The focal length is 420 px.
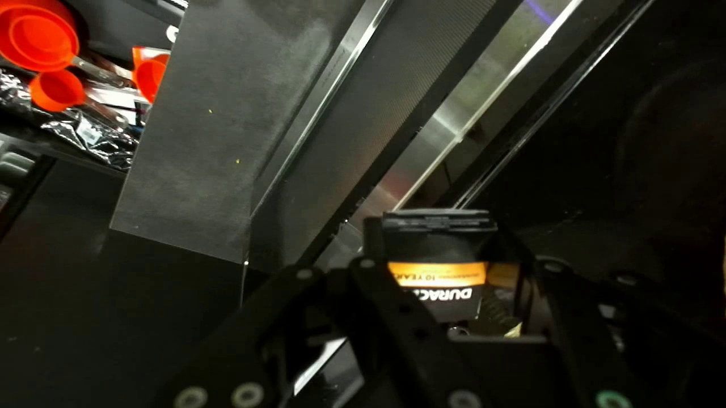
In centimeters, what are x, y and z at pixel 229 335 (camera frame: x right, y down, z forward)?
(-3.0, 2.9, 9.2)

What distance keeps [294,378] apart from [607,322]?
78 mm

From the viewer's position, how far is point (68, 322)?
52.1 centimetres

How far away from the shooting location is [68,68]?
1.939 ft

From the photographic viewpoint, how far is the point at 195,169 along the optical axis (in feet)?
1.907

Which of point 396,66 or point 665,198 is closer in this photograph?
point 665,198

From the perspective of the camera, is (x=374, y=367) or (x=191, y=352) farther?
(x=191, y=352)

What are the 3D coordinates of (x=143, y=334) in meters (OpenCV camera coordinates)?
(-0.301, 0.177, 0.567)

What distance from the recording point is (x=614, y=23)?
190 mm

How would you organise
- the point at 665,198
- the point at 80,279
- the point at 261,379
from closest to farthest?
the point at 261,379
the point at 665,198
the point at 80,279

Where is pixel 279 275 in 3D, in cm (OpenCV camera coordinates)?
(-2.4, 2.0, 11.8)

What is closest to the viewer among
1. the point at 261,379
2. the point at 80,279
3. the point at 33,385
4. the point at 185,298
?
the point at 261,379

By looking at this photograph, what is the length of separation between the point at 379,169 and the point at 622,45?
15.0cm

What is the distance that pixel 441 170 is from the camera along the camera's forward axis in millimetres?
230

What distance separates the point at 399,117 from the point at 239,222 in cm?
43.3

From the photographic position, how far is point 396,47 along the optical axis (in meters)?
0.339

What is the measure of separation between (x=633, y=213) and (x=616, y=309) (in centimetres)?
19.7

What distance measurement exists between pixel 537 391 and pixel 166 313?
62.5cm

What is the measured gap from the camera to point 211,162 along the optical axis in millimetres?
575

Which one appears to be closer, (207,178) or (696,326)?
(696,326)

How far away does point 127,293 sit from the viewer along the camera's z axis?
59.1 centimetres

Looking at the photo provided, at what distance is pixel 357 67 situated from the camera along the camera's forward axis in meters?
0.405

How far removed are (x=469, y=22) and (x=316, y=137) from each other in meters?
0.219
